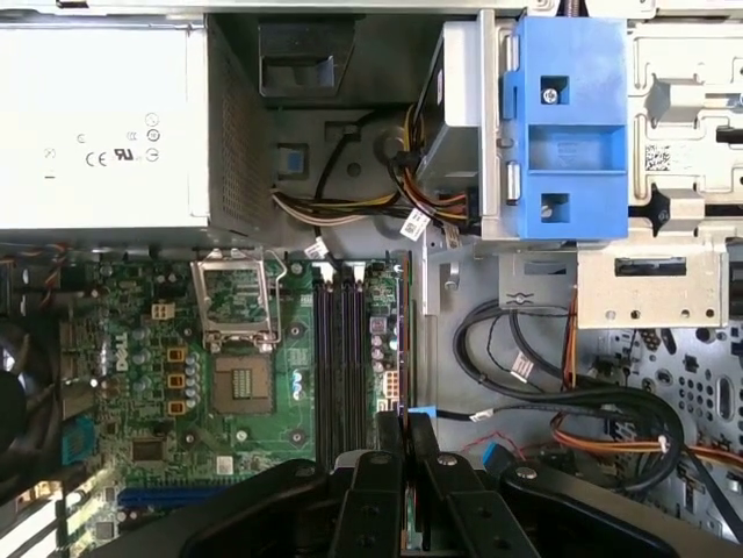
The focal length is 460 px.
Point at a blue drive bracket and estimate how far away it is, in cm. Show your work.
Position in the image: (565, 92)
Endpoints: (506, 128), (627, 128)
Span in pixels = 627 − 506 = 121 px
True span ≈ 4.4 cm
Depth = focal length × true span / span in pixels = 460 × 4.4 / 121 = 16.7 cm
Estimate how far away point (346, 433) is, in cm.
31.6
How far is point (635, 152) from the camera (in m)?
0.18
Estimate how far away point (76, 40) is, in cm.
17.3
